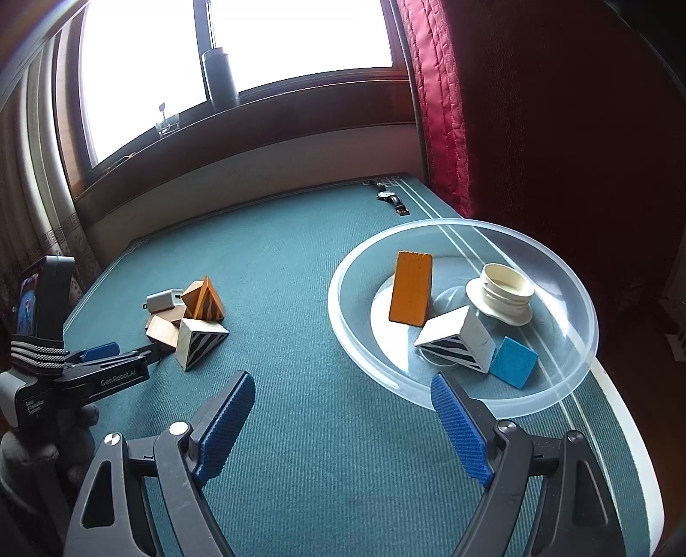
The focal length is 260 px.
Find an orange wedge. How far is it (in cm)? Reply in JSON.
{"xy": [410, 288], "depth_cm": 21.1}
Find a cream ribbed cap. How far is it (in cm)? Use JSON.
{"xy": [506, 294], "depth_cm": 17.6}
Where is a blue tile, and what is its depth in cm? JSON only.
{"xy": [513, 362], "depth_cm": 15.2}
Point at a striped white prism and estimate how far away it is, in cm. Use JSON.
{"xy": [457, 343], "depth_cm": 16.1}
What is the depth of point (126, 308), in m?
0.306
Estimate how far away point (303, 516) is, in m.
0.111
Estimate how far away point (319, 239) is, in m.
0.350
